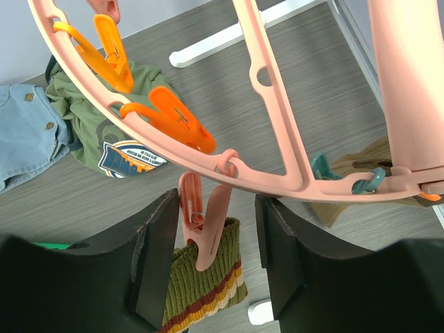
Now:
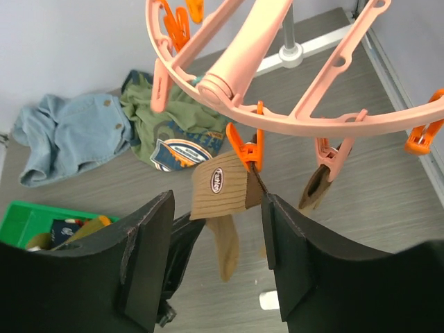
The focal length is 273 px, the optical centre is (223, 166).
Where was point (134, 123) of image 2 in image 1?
[71, 122]
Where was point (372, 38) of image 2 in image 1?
[340, 2]
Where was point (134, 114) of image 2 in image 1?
[68, 111]
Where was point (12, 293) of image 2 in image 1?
on the gripper
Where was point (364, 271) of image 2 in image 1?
on the gripper
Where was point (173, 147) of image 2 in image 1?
[124, 150]
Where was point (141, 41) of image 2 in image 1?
hidden
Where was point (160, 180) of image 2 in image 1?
[114, 188]
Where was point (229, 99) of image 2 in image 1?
moved
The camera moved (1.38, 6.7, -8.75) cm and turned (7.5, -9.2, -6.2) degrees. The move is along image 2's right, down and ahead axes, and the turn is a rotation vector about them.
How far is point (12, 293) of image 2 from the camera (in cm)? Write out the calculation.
Same point in image 1: it moves with the camera, so can't triangulate
Depth: about 4.2 cm
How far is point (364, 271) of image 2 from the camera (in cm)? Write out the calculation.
Same point in image 1: it moves with the camera, so can't triangulate
Depth: about 4.6 cm
